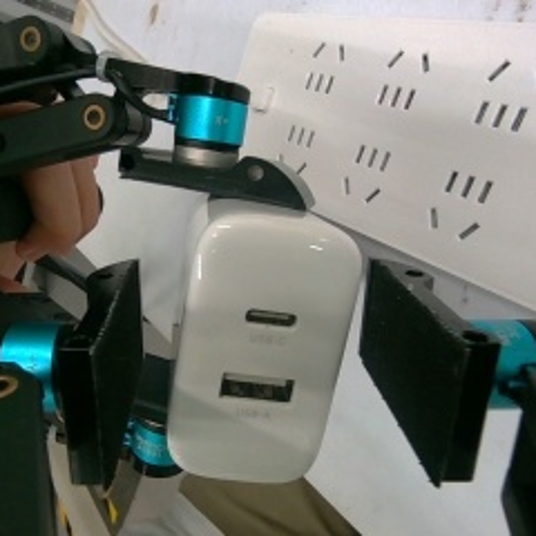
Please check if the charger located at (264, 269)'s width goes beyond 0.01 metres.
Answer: Yes.
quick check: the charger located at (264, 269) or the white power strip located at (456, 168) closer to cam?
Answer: The charger.
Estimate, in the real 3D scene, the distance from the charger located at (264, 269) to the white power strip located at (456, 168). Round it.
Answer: 0.14 metres.
